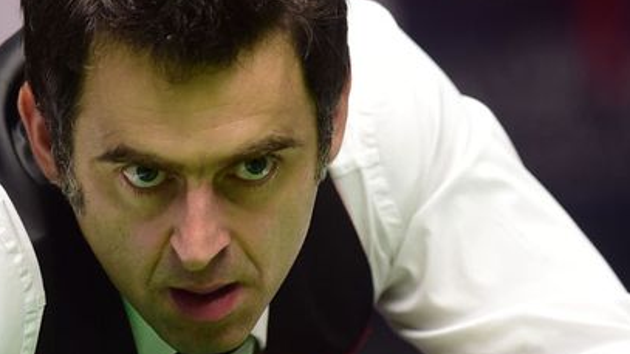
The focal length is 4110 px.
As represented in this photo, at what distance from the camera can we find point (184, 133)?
4283 mm

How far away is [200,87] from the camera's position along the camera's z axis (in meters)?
4.31

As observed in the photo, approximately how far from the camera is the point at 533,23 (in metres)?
8.42

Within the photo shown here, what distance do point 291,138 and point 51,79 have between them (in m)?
0.28

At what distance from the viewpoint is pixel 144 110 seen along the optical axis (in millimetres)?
4302

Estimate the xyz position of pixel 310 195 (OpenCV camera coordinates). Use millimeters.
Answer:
(-5, 21, 4634)

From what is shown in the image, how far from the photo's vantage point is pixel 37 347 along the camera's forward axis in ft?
15.3

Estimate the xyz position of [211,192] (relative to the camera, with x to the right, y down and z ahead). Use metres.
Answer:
(-0.11, 0.02, 4.33)

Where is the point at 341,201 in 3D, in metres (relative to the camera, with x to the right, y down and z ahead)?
(0.03, 0.03, 5.17)

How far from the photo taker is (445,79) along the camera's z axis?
5.50 meters

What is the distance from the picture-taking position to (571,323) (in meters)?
5.03

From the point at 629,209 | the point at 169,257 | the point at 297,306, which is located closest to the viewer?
the point at 169,257

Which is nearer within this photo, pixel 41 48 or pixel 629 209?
pixel 41 48

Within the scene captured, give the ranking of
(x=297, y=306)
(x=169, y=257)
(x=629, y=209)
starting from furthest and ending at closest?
(x=629, y=209), (x=297, y=306), (x=169, y=257)

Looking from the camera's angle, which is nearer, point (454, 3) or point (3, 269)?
point (3, 269)

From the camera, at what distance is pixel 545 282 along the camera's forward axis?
16.9ft

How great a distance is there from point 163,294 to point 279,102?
264mm

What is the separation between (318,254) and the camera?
16.9ft

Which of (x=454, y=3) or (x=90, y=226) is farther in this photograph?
(x=454, y=3)

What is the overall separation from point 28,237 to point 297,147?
1.17 ft

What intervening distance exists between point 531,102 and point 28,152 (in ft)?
11.6

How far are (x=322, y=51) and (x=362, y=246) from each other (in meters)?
0.70

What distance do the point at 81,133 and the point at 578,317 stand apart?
2.78 ft
